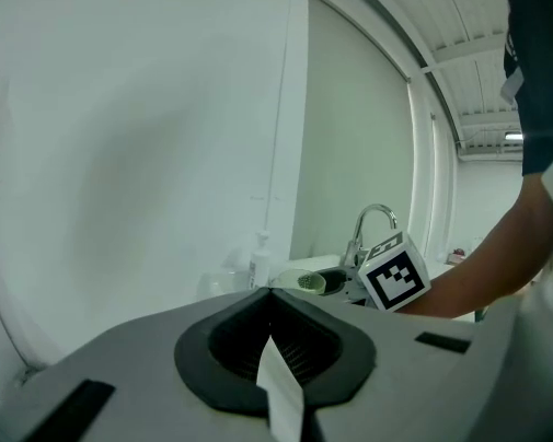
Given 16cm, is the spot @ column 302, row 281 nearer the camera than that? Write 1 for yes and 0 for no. 0
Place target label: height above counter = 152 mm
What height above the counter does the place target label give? 152 mm
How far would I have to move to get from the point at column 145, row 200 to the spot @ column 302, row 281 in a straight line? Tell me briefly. Somewhere around 37.4cm.
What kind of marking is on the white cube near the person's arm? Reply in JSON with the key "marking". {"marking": "black and white square fiducial marker"}
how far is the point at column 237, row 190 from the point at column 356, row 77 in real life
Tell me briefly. Around 108.2cm.
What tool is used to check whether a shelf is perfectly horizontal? A spirit level
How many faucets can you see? Just one
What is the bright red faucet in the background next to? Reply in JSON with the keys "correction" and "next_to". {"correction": "the faucet is shiny silver, not bright red", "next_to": "a white cube with black markings"}
